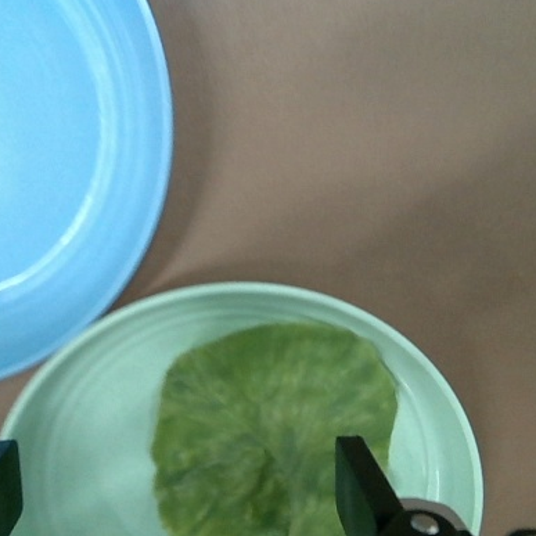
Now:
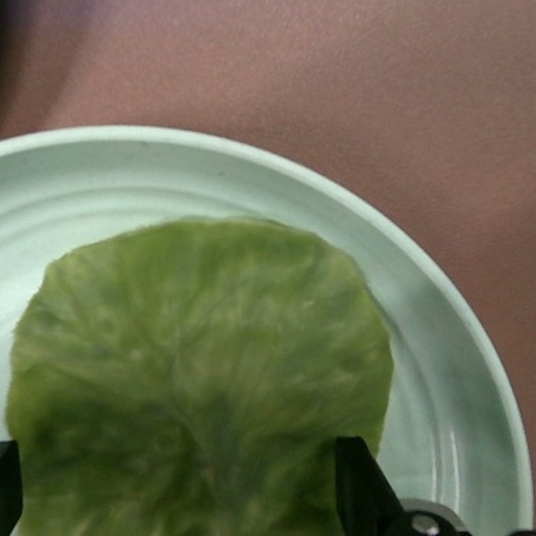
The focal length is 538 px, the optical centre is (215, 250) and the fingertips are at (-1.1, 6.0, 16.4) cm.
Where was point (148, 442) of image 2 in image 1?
[242, 458]
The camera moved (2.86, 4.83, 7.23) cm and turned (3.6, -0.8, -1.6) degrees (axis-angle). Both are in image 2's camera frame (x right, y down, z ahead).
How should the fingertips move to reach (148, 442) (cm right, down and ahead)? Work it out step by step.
Match in image 1: (242, 458)
Lens distortion: small
Corrected for the turn = (242, 458) rotated by (-3.6, 0.8, 1.6) degrees = (244, 499)
Shift in x = 244 − 148 = 96 px
Pixels from centre = 244 − 215 = 29 px
Depth = (focal length × move right − pixels from centre × move ahead) ÷ shift = (538 × 2.86 − 29 × 7.23) ÷ 96 = (1538.68 − 209.67) ÷ 96 = 1329.01 ÷ 96 = 13.8 cm
Right of the camera = (x − centre x) × depth ÷ focal length = (148 − 215) × 13.8 ÷ 538 = -1.7 cm
Down from the camera = (y − centre y) × depth ÷ focal length = (442 − 250) × 13.8 ÷ 538 = 4.9 cm
Offset = (right, down, depth) − fingertips = (-1.7, 4.9, 13.8) − (-1.1, 6.0, 16.4) = (-0.6, -1.1, -2.6) cm
Is that point where the fingertips would close? maybe
